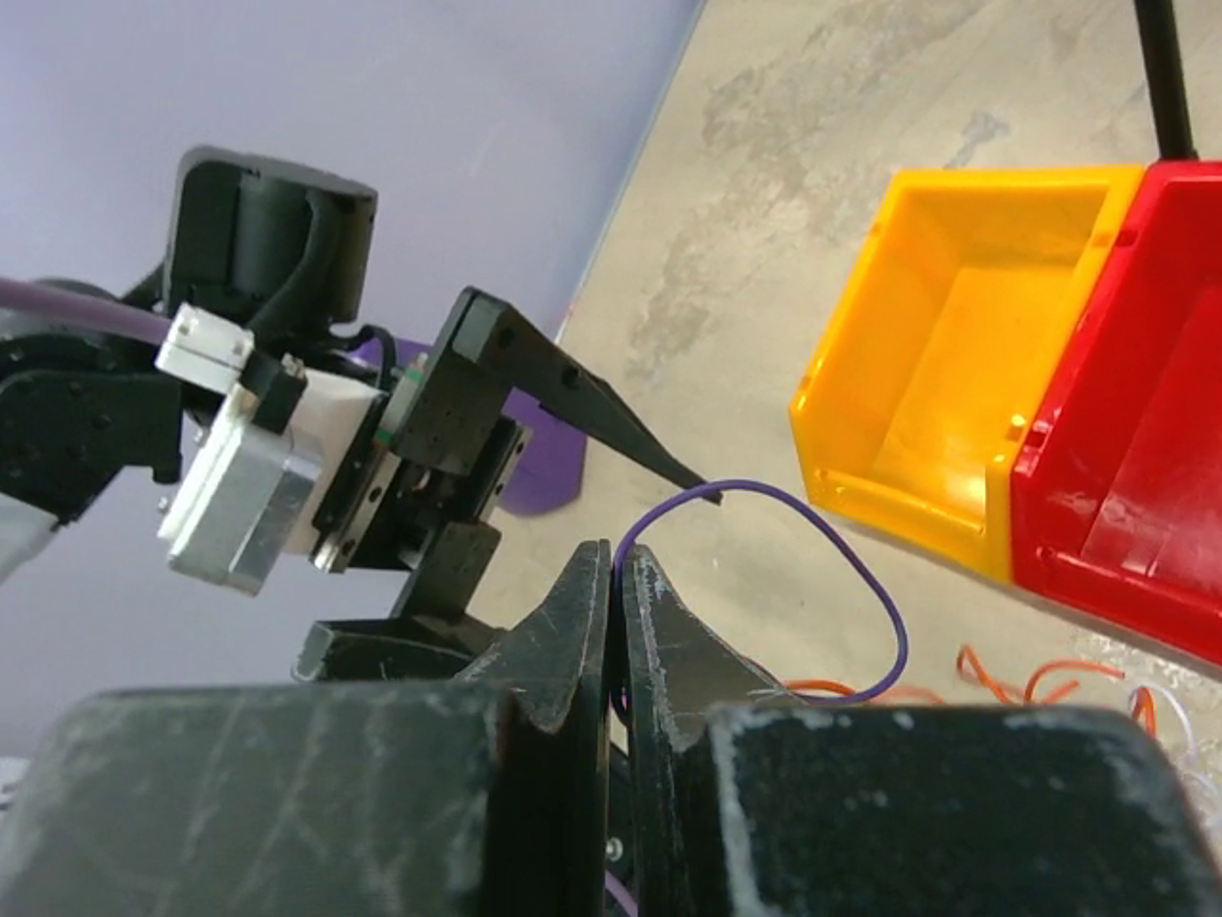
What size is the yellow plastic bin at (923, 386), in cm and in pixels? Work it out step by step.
Actual size ~ 18.1 cm
Opposite edges: (887, 531), (1006, 170)
Size in pixels = sqrt((1006 - 887)**2 + (531 - 170)**2) = 380 px
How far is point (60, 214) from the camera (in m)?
0.530
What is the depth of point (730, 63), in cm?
66.6
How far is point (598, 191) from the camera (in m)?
0.783
